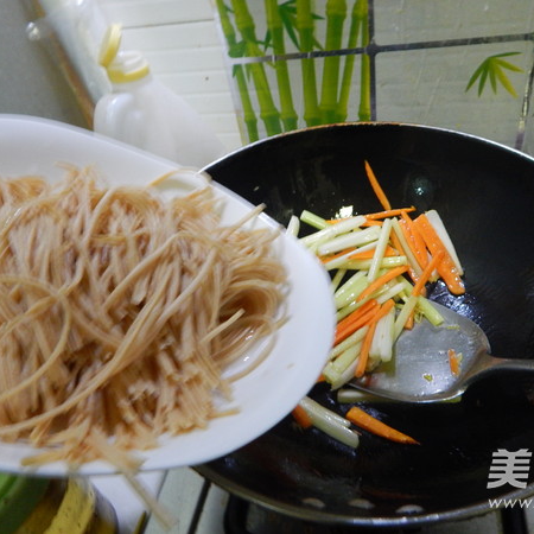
Give your best guess for how wide the shredded carrot at (436,248) is. In centimeters, please. A rough figure will do. Number only.
1

